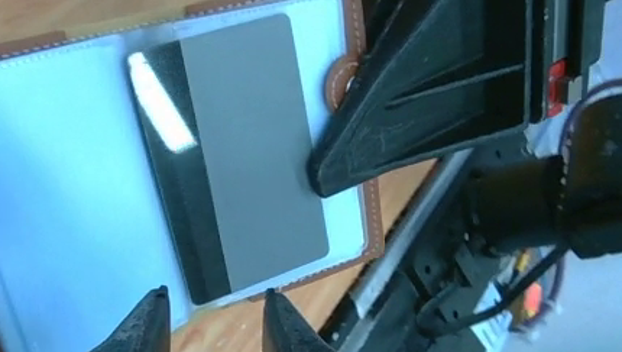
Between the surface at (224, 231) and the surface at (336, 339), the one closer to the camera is the surface at (224, 231).
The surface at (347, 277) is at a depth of 38.5 cm.
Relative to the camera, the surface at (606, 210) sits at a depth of 39.1 cm.
